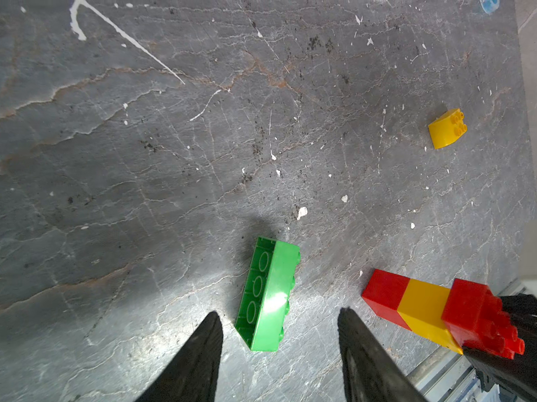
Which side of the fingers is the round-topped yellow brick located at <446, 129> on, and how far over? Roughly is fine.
Right: 0.21 m
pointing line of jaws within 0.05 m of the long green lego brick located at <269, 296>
Yes
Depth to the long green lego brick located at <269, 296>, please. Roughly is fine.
Approx. 0.14 m
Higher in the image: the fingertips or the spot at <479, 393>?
The fingertips
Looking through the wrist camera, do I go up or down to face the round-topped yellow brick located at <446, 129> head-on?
Up
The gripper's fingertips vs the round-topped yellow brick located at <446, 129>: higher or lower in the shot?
Lower
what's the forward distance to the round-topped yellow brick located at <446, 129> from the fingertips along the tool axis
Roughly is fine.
Approx. 0.23 m
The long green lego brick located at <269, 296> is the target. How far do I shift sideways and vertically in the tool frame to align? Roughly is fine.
Left: 0.01 m; down: 0.03 m
